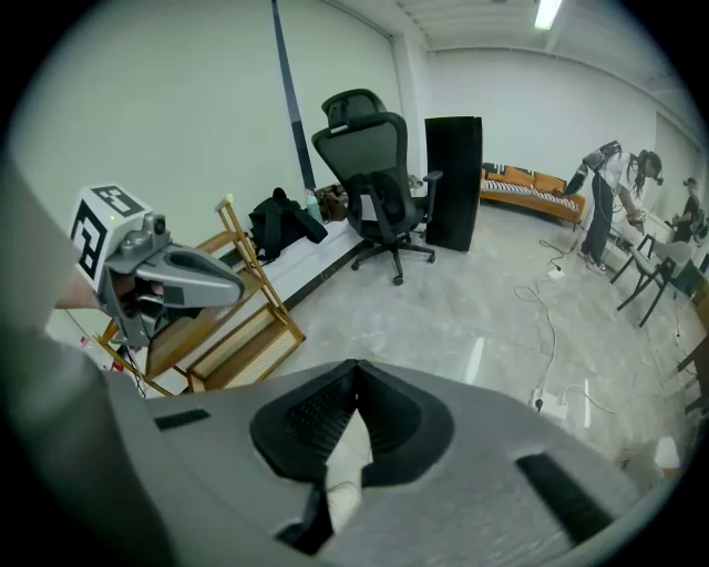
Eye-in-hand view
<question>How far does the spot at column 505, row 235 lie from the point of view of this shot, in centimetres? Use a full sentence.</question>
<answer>From where the picture was taken, the spot at column 505, row 235 is about 146.8cm away.</answer>
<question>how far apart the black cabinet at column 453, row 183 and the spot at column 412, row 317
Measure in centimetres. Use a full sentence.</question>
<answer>A straight line from the black cabinet at column 453, row 183 to the spot at column 412, row 317 would be 103.7cm long.</answer>
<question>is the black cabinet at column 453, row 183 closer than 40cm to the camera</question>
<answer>No.</answer>
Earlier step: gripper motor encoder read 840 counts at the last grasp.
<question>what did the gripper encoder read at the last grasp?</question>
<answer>840 counts</answer>
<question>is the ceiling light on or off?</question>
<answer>on</answer>
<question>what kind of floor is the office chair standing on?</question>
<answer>It's on a shiny, light grey floor that looks like polished tile.</answer>
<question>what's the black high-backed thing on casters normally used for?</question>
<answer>sitting at a desk</answer>
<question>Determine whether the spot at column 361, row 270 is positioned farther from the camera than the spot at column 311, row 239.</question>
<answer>Yes.</answer>
